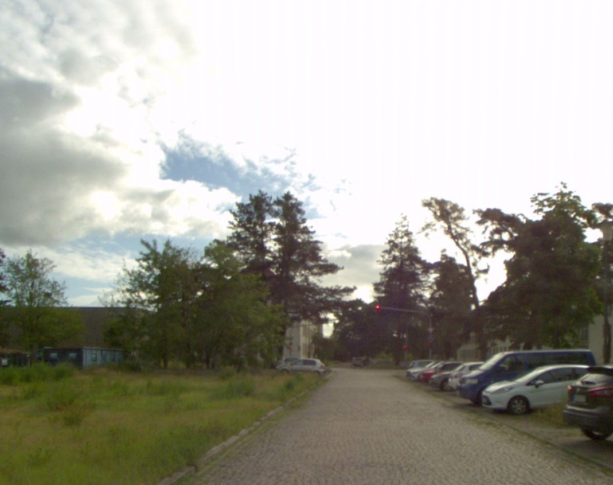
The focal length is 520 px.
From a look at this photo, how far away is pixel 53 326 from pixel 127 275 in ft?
108

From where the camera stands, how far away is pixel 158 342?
40.1 meters

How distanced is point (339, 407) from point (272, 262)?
136ft

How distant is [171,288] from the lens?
128ft

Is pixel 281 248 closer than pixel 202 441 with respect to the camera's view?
No

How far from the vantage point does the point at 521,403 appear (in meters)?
14.3

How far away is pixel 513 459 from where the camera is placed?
796 centimetres

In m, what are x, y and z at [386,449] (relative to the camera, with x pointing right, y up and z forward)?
(1.47, -3.71, 8.87)

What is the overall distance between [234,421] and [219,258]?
29182 millimetres

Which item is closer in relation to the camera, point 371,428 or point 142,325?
point 371,428

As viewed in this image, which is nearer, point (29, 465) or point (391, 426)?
point (29, 465)

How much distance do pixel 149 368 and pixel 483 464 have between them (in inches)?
1094

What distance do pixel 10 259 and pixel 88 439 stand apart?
65.8 metres

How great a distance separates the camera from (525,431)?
11.6 m

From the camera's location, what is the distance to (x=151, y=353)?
133 feet

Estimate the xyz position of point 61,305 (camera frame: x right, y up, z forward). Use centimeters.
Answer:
(-3121, -844, 6988)

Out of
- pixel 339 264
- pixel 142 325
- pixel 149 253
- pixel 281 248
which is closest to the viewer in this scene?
pixel 142 325

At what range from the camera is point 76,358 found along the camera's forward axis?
3310 centimetres

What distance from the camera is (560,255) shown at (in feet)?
158

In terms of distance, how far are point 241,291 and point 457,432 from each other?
1262 inches

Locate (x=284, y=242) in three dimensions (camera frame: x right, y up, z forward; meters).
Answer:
(-2.28, -0.29, 62.82)

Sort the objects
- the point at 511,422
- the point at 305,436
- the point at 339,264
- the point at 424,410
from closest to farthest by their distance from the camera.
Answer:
the point at 305,436
the point at 511,422
the point at 424,410
the point at 339,264

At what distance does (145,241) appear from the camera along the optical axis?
42654 millimetres
